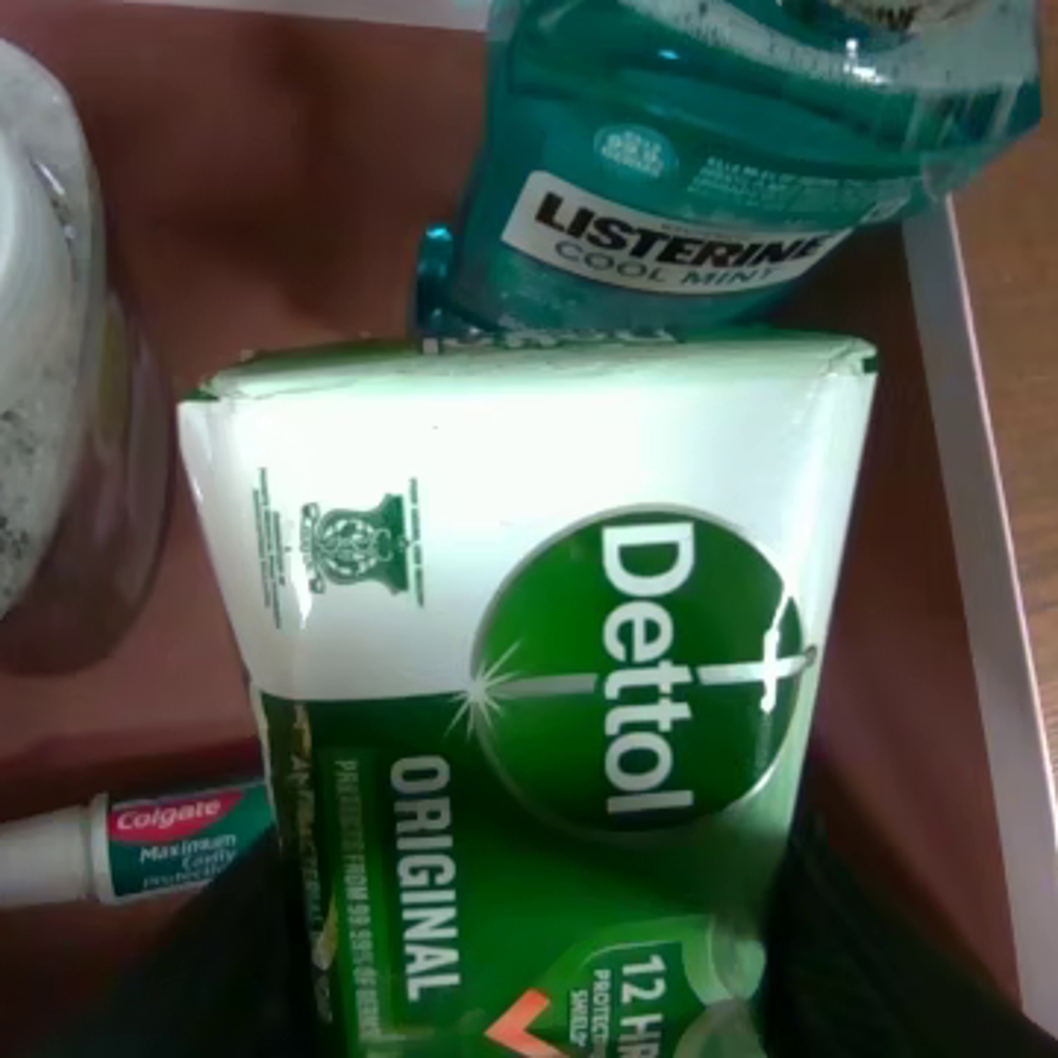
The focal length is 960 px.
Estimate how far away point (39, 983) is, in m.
0.193
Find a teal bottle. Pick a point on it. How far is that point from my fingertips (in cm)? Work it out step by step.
Where the fingertips would meet: at (540, 869), depth ≈ 9.5 cm
Teal bottle: at (718, 130), depth ≈ 12.2 cm
Ahead = object depth - fingertip depth = 12.2 - 9.5 = 2.7 cm
Right of the fingertips ≈ 2.3 cm
Down from the fingertips ≈ -8.5 cm
Total distance = sqrt(ahead^2 + right^2 + down^2) = sqrt(2.7^2 + 2.3^2 + (-8.5)^2) = 9.2 cm
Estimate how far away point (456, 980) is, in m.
0.076
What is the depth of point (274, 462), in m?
0.064
